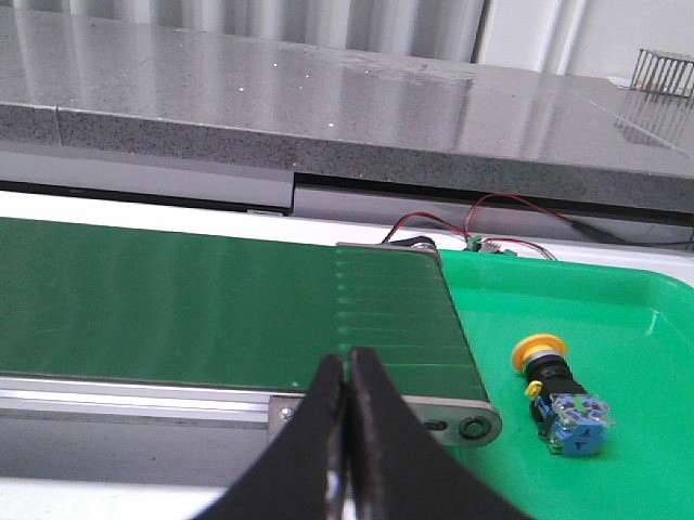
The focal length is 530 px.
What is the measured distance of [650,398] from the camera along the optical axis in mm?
383

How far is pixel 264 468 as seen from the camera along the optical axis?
72 mm

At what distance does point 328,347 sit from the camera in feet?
0.96

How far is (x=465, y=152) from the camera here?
538 millimetres

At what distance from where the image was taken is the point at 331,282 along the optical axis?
13.80 inches

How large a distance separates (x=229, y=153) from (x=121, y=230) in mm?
179

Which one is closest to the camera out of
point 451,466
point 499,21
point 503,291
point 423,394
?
point 451,466

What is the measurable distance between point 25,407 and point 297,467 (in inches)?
9.33

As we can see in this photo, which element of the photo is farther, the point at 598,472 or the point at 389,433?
the point at 598,472

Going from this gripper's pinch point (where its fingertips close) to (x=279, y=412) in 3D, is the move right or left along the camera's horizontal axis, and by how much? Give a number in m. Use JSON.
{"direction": "left", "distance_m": 0.034}

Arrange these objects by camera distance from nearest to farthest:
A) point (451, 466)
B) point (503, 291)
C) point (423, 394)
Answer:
point (451, 466) < point (423, 394) < point (503, 291)

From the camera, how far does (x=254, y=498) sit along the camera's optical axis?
0.06 m

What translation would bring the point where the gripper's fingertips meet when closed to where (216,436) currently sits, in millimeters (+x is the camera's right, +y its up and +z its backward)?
(-67, -63, -153)

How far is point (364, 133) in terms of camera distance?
555mm

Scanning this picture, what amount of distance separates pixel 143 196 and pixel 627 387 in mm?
476

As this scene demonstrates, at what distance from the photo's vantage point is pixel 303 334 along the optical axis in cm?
30.1

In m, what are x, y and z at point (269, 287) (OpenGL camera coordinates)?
(-0.047, -0.025, -0.338)

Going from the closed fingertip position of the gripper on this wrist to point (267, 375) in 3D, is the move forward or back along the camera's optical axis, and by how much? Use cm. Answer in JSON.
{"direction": "forward", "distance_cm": 15.2}

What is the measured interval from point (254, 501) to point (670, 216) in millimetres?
646

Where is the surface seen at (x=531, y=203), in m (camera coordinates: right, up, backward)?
(0.204, 0.048, -0.582)

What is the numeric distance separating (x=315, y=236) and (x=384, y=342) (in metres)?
0.25

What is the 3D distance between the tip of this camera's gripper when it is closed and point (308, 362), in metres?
0.17

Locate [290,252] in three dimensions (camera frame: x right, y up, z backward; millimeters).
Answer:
(-38, -4, -377)

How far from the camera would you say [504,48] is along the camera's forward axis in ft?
3.37

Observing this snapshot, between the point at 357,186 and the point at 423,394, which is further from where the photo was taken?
the point at 357,186

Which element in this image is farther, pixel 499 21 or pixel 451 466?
pixel 499 21
